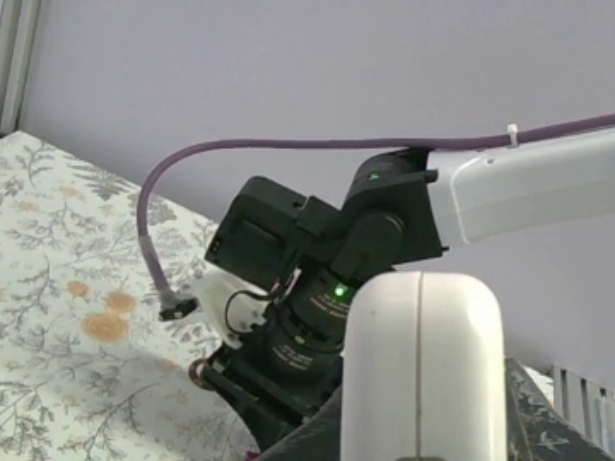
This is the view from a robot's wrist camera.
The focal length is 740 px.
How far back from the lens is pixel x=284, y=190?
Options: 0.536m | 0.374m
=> 0.536m
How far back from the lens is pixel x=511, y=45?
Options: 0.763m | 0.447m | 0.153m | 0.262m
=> 0.763m
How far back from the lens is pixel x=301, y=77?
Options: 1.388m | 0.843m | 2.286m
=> 0.843m
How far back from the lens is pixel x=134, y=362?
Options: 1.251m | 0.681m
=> 0.681m
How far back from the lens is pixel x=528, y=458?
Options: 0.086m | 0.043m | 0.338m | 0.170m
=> 0.086m
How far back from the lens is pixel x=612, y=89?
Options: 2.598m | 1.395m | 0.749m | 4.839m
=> 0.749m
